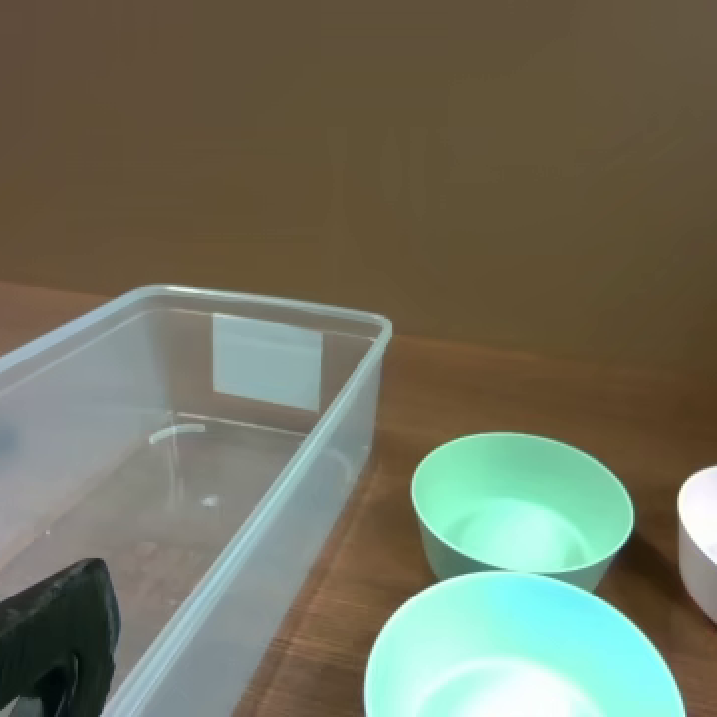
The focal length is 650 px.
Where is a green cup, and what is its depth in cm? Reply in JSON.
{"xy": [524, 508], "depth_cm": 39.9}
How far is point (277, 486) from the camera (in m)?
0.266
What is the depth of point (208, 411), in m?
0.465
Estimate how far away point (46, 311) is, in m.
0.624
